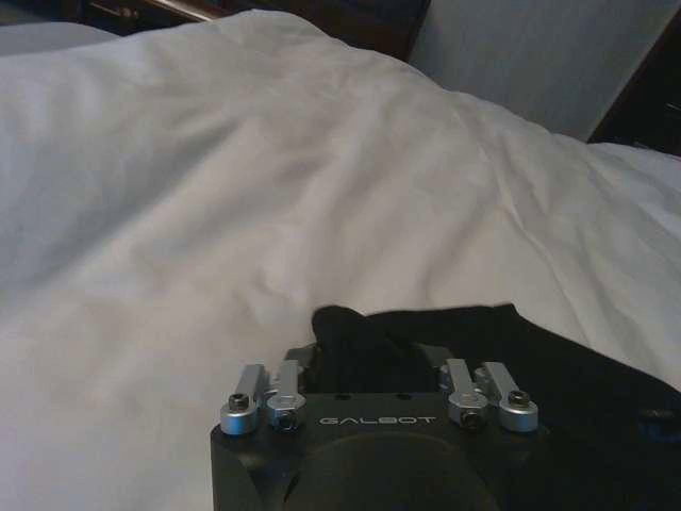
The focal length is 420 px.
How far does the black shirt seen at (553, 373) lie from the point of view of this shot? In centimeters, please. 24.5 cm
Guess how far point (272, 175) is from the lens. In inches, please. 13.0 in
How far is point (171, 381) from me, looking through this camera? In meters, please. 0.171 m
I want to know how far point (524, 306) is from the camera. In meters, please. 0.295 m
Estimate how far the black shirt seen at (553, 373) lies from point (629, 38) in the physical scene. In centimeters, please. 344.2 cm
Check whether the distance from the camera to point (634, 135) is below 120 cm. No
